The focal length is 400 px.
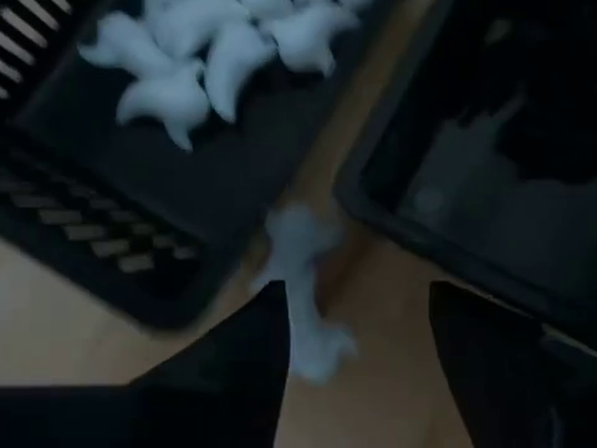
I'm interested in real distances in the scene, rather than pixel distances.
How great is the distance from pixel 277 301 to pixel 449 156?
7.9cm

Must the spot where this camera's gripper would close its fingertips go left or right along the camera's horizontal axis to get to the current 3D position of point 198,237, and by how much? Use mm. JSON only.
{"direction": "left", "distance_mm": 51}

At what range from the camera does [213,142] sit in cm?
13.6

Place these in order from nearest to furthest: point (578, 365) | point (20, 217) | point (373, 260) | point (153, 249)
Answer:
point (578, 365), point (20, 217), point (153, 249), point (373, 260)

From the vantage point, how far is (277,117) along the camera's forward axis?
0.135 metres

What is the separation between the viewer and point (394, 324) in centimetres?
12.6

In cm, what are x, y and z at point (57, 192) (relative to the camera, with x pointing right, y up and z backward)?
(-6.4, 0.8, -11.3)

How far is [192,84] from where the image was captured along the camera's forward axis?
13.3 cm

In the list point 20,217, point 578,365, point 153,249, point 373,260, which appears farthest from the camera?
point 373,260

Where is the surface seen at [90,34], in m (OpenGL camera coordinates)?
(-0.071, 0.065, -0.143)

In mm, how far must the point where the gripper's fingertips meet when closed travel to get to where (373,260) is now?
23

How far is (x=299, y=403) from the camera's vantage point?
0.409 feet

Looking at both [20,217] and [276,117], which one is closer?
[20,217]

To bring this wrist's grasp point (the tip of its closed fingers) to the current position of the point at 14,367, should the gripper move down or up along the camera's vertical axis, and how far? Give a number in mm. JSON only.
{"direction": "down", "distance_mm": 25}

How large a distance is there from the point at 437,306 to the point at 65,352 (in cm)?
11.5

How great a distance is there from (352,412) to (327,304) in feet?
0.112

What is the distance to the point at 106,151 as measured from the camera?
138mm

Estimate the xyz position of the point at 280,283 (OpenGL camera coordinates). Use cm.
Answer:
(-0.4, -1.4, -9.9)

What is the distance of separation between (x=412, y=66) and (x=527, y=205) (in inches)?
2.60

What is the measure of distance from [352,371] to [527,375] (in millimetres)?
71

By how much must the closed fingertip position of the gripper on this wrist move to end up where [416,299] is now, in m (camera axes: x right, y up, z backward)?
(0.019, -0.004, -0.018)

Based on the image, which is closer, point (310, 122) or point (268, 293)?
point (268, 293)

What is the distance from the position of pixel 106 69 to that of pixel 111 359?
0.314 feet

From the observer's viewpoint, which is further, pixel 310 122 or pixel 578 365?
pixel 310 122

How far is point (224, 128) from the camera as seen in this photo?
13.6 cm

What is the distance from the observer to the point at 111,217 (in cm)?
11.6

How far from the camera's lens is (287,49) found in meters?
0.131
